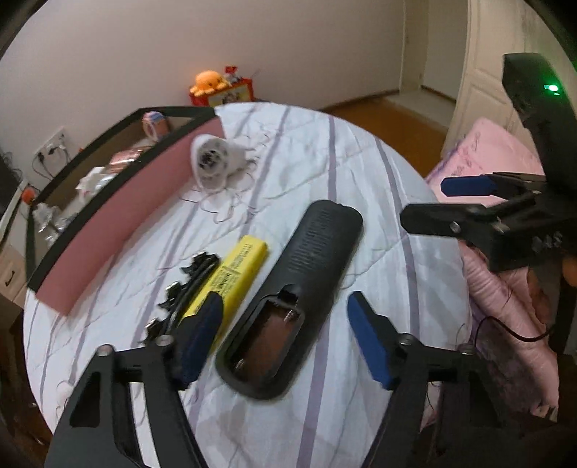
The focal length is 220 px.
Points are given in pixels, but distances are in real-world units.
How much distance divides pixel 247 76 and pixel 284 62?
311mm

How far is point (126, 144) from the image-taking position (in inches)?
11.65

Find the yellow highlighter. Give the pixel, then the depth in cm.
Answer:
[230, 278], 13.7 cm

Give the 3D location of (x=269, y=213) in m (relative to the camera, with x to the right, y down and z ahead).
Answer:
(-0.015, -0.016, 0.181)

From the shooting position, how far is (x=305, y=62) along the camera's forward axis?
130.6cm

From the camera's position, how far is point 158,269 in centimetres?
15.6

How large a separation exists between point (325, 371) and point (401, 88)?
3.26 metres

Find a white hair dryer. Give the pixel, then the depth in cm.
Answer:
[212,165], 20.2 cm

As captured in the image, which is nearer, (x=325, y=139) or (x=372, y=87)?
(x=325, y=139)

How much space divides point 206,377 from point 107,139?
0.39 m

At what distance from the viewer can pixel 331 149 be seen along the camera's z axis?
0.759 ft

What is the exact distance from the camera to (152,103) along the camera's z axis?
34.83 inches

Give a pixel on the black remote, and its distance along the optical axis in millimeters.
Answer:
[307, 281], 131 millimeters

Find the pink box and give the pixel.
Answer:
(107, 230)

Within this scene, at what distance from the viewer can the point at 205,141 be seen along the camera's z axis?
0.597ft

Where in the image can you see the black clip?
[179, 288]

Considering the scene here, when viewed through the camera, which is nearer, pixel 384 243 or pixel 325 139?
pixel 384 243

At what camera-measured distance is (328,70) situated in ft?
4.85

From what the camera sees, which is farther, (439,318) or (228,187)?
(228,187)

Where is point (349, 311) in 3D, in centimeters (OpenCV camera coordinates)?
(3.3, 4.2, 11.4)

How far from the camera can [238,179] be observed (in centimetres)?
21.2

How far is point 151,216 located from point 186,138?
0.09 meters
